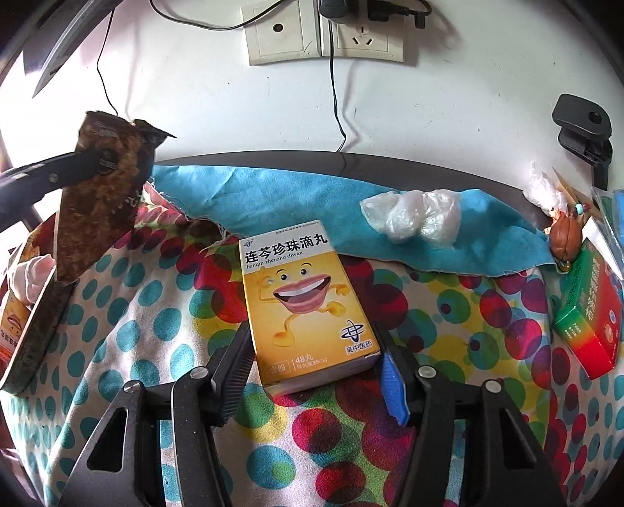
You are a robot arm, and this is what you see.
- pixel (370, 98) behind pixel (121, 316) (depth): 0.069 metres
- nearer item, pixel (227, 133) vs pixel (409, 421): Pixel (409, 421)
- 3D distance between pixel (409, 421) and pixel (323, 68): 0.289 metres
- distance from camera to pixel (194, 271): 0.159 metres
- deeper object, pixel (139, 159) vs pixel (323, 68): Pixel (323, 68)
